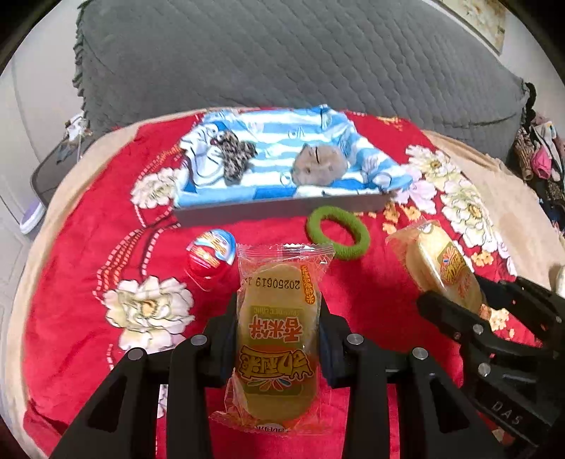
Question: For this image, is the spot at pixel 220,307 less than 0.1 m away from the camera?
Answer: no

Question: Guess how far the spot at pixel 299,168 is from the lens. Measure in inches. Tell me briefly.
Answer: Seen from the camera, the spot at pixel 299,168 lies at a depth of 12.3 in.

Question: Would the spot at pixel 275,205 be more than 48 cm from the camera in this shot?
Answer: no

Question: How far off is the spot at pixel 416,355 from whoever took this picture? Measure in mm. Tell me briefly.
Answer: The spot at pixel 416,355 lies at roughly 62 mm from the camera.

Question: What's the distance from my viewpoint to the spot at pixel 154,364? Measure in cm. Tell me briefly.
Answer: In this image, the depth of the spot at pixel 154,364 is roughly 6.5 cm.

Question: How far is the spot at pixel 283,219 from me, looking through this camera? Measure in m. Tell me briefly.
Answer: The estimated depth of the spot at pixel 283,219 from the camera is 0.284 m.

